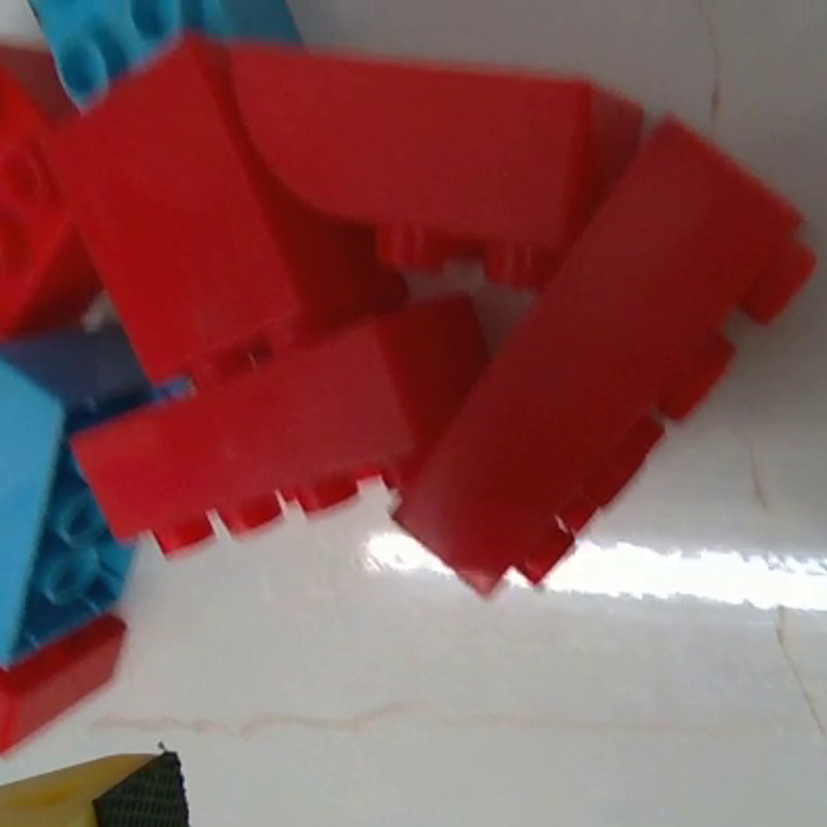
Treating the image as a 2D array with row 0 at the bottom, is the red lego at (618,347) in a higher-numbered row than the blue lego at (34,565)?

Yes

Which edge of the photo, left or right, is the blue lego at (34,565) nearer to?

Left

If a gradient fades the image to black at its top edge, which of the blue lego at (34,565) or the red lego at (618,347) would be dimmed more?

The red lego

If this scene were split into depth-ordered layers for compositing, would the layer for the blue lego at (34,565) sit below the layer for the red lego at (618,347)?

Yes

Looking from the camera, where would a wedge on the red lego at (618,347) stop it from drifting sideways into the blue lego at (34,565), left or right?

Left

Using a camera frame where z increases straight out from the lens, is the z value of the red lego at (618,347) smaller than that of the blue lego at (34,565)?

Yes

